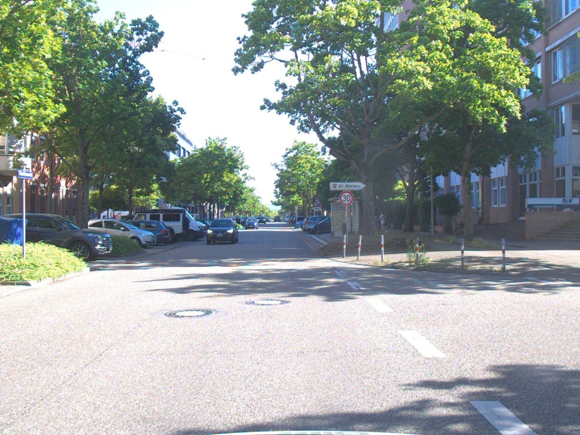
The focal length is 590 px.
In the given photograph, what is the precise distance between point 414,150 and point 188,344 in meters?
32.1

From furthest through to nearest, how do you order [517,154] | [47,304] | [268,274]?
[517,154], [268,274], [47,304]

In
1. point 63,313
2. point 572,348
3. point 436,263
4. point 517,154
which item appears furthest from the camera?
point 517,154

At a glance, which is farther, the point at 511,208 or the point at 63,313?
the point at 511,208

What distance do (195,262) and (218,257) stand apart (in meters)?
3.05

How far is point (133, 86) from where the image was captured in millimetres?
26450

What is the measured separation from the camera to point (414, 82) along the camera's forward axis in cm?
1953

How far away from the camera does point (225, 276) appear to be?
50.0 feet

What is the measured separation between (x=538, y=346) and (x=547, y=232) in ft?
86.3

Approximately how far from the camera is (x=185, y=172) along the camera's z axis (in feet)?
218

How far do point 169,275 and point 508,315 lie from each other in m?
9.68

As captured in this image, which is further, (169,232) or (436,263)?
(169,232)

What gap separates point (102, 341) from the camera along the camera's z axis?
7198mm

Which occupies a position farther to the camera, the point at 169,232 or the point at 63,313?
the point at 169,232

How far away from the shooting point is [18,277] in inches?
551

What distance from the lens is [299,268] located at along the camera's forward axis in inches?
691

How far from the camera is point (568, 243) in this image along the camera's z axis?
26.1 m

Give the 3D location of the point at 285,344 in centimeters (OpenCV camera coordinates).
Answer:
(-5, 141, 685)

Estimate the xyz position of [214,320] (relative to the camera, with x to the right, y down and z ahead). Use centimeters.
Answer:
(-111, 144, 860)

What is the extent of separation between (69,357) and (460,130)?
27.8 meters

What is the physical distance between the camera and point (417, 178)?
37863 millimetres

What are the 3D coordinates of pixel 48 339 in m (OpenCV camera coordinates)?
(-3.09, 1.49, 7.51)

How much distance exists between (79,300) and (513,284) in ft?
29.6
